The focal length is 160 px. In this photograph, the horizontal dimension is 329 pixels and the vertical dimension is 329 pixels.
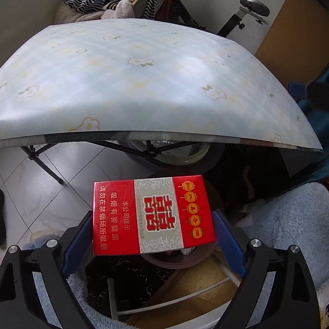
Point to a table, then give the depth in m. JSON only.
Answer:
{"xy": [129, 83], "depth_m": 0.193}

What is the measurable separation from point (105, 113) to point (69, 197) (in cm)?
54.1

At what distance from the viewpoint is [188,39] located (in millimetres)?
337

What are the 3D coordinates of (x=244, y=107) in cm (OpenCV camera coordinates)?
(13.9, -9.7, 23.0)

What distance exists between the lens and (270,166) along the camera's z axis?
61.4 cm

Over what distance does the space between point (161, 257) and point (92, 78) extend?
404 mm

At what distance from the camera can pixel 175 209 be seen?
0.349 ft

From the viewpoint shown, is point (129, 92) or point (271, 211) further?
point (271, 211)

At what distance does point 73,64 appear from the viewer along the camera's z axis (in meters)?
0.196

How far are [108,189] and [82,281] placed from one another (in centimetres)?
29.5

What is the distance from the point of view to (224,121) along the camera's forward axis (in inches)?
8.08

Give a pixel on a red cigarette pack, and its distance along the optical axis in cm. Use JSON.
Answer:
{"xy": [153, 215], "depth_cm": 10.2}

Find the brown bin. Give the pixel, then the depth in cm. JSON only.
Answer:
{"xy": [179, 263], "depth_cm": 31.8}

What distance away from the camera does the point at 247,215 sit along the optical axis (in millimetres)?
438

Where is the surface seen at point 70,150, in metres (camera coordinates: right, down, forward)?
(-0.440, -0.069, 0.636)

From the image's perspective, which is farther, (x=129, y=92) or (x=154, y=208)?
(x=129, y=92)

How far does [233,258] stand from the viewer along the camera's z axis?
7.0cm

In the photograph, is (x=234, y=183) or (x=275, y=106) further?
(x=234, y=183)

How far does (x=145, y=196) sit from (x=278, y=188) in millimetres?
656

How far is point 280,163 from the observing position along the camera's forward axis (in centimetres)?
54.2
